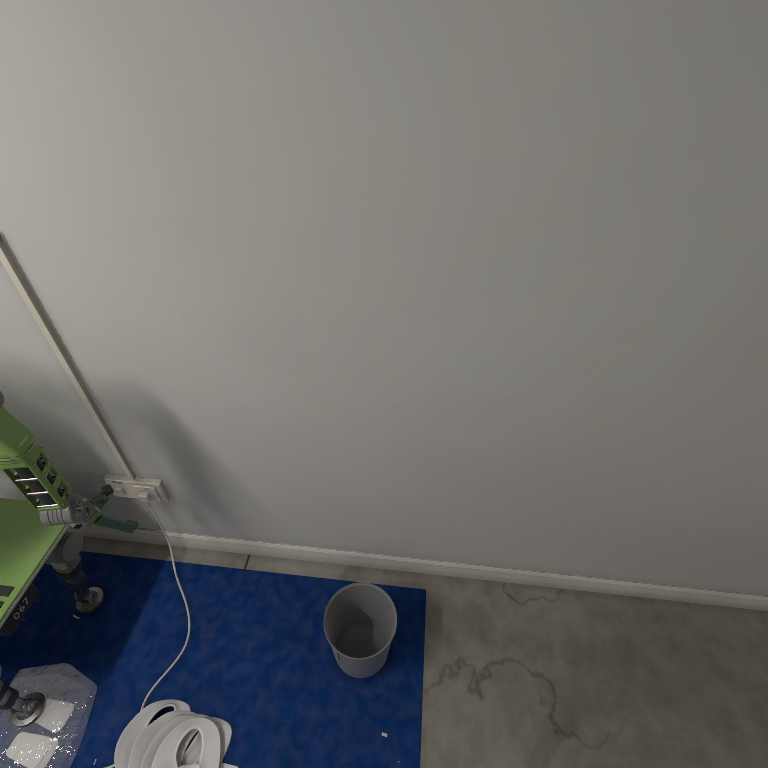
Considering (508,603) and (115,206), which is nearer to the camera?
(115,206)

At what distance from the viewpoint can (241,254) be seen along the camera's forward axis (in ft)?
3.345

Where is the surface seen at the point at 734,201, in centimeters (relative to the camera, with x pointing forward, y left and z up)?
(84.4, -64.1, 33.4)

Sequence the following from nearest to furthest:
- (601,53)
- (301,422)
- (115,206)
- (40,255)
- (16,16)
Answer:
(601,53), (16,16), (115,206), (40,255), (301,422)

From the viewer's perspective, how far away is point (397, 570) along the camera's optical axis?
1.913 metres

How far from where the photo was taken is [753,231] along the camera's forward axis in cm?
87.6

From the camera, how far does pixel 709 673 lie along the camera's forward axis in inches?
65.21

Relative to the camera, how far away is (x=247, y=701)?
1.563 m

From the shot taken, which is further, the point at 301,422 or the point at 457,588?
the point at 457,588

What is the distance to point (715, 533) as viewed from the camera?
5.037 ft

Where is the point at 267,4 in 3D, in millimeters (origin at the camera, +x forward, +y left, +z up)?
(722, 182, 594)

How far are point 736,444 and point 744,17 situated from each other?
1004mm

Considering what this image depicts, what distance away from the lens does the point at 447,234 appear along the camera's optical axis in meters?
0.941

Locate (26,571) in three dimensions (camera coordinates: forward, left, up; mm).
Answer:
(1357, 1052, -552)

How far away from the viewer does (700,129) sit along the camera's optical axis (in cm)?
77.4

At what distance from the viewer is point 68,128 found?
87.8 centimetres

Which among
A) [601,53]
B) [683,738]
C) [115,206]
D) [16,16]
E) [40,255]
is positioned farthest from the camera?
[683,738]

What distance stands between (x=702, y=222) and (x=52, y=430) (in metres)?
1.881

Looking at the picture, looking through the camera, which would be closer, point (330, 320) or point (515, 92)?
point (515, 92)

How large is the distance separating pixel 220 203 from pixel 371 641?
1.551 m

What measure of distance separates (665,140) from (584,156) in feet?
0.427

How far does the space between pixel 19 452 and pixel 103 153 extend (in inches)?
26.03

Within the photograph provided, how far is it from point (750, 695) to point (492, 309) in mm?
1719
